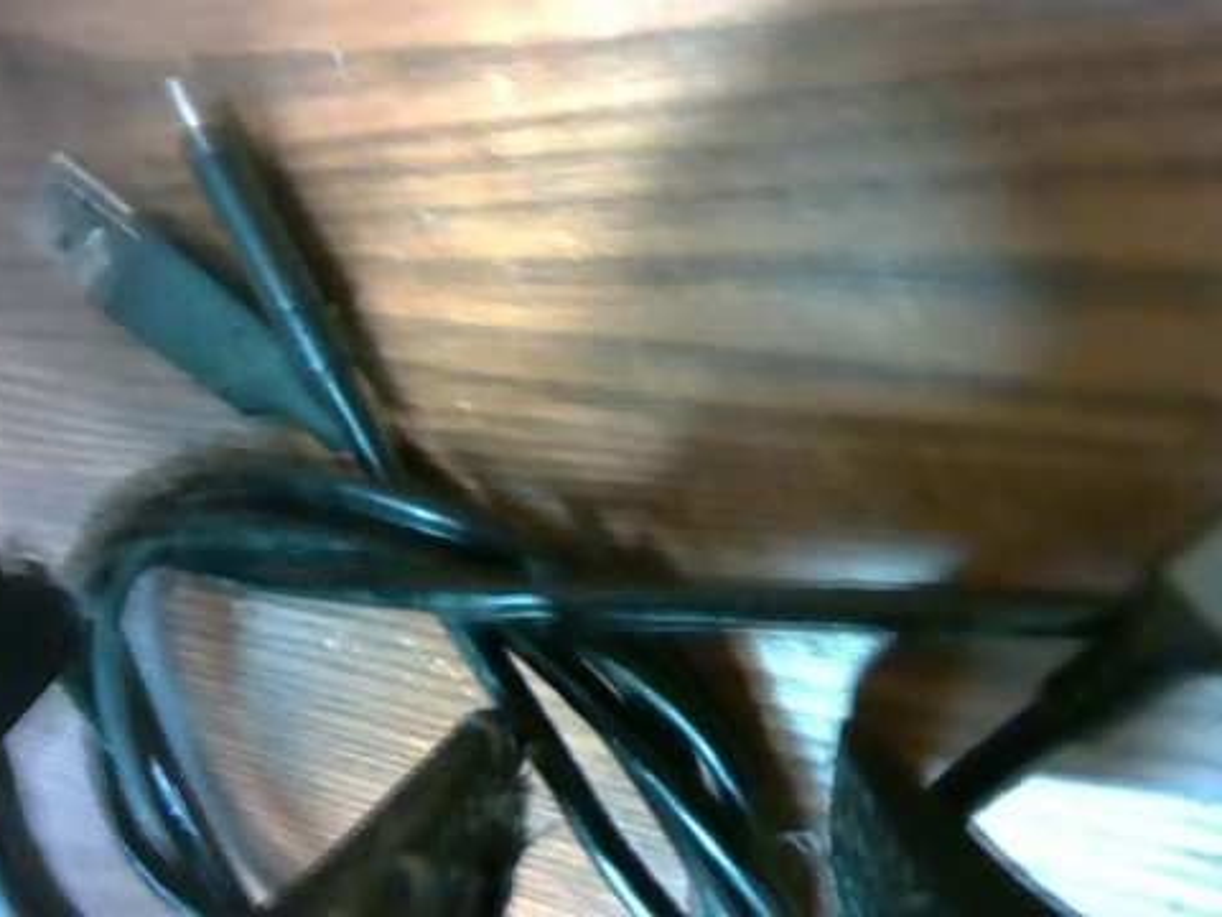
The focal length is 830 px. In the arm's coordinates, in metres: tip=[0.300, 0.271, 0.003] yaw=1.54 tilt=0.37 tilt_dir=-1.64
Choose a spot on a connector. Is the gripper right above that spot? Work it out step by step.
Connector: at (148, 284)
Where the gripper would land: (708, 716)
Offset right in the picture: about -0.075 m
Offset up in the picture: about 0.048 m
Picture right, in the arm's axes = (cos(yaw), sin(yaw)) = (cos(1.54), sin(1.54)) = (0.031, 1.000)
Picture up, in the arm's axes = (-sin(yaw), cos(yaw)) = (-1.000, 0.031)
Move = offset right * picture right + offset up * picture up = -0.075 * (0.031, 1.000) + 0.048 * (-1.000, 0.031) = (-0.050, -0.074) m
Goal = tip + move = (0.300, 0.271) + (-0.050, -0.074) = (0.250, 0.197) m
Distance to move = sqrt((-0.050)^2 + (-0.074)^2) = 0.089 m
Lined up (within 0.02 m)? 0.089 >= 0.02, so no
